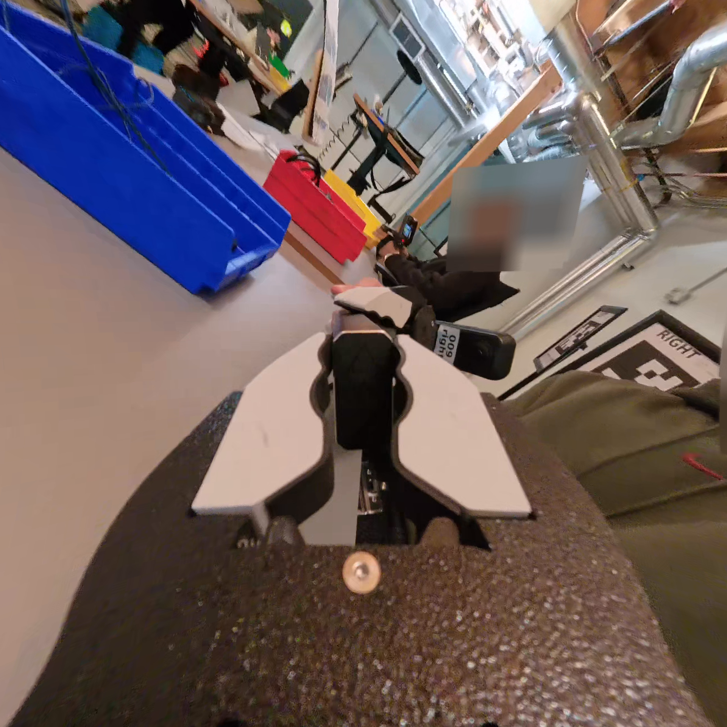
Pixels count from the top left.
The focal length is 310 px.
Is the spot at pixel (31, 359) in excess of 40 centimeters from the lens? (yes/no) no
